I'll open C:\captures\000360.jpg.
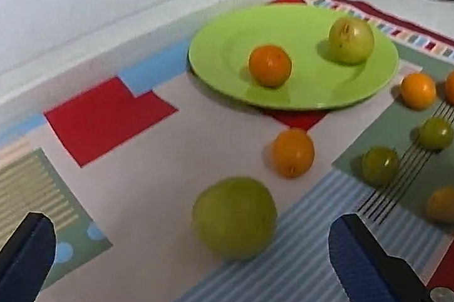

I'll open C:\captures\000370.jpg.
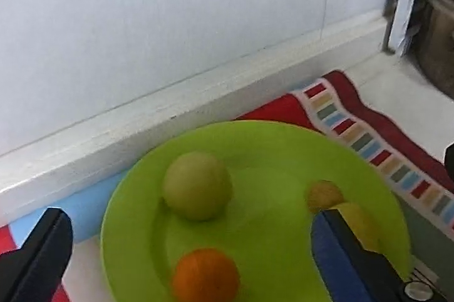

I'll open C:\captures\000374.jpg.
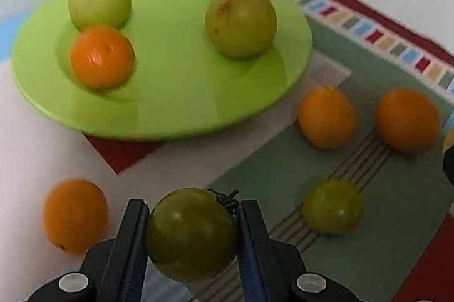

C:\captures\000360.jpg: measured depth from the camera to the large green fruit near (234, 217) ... 201 millimeters
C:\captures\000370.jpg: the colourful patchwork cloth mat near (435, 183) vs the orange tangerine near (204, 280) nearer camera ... the orange tangerine
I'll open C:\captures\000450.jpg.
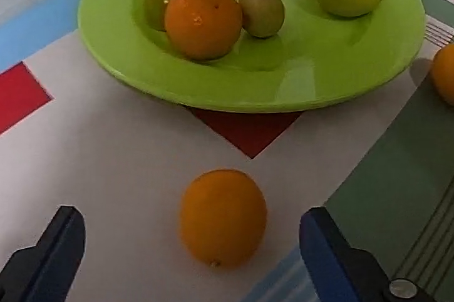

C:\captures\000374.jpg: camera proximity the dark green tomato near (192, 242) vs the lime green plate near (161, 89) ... the dark green tomato
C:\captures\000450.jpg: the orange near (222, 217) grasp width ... 30 millimeters
